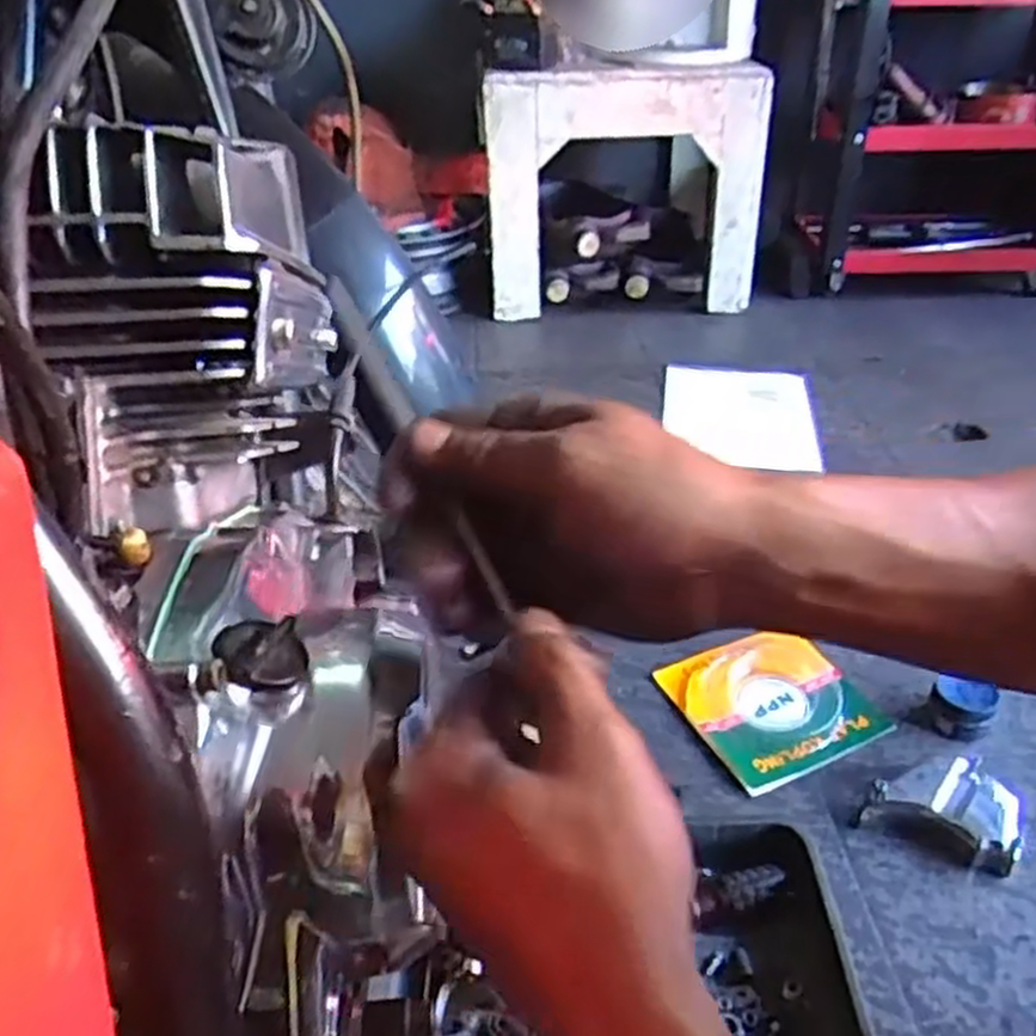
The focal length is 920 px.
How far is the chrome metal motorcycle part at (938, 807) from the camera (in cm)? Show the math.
Edges: (865, 794), (1022, 852)
Actual size ~ 14.9 cm
Size in pixels = sqrt((1022 - 865)**2 + (852 - 794)**2) = 167 px
Depth = focal length * actual size / size in pixels = 920 * 14.9 / 167 = 82.1 cm
